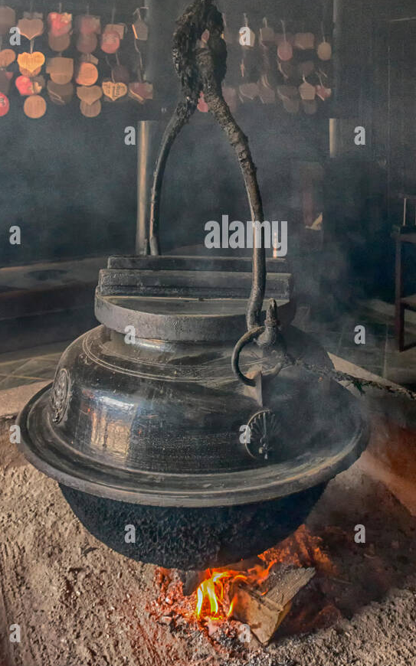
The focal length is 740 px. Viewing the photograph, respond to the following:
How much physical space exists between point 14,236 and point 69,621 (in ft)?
17.7

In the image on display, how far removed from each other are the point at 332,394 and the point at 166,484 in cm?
71

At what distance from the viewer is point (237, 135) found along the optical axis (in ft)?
7.01

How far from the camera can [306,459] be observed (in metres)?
2.39

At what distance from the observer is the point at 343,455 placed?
2431mm

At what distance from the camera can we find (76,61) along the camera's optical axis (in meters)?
7.70

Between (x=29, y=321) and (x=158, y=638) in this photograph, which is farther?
(x=29, y=321)

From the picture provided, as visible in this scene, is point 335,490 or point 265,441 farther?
point 335,490

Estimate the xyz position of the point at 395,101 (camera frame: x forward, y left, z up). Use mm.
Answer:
(7709, -2027, 2502)

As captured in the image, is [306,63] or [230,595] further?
[306,63]

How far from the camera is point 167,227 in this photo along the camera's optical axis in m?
8.63

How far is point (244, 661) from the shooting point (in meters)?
2.78

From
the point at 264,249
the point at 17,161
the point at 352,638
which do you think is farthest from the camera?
the point at 17,161

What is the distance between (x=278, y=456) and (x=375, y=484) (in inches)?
61.0

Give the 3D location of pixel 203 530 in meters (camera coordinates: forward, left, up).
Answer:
(2.40, 0.01, -0.62)

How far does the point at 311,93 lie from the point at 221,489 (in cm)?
737

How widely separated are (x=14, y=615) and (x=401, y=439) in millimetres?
1862

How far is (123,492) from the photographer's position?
2.23m

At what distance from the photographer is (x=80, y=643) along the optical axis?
9.51 ft

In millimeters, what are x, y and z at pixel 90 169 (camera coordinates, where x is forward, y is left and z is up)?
(8032, 1283, 1794)

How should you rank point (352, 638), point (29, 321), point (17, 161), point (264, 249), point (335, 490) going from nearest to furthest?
point (264, 249) → point (352, 638) → point (335, 490) → point (29, 321) → point (17, 161)

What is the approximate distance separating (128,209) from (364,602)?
6.08m

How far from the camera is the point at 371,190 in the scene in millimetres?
8193
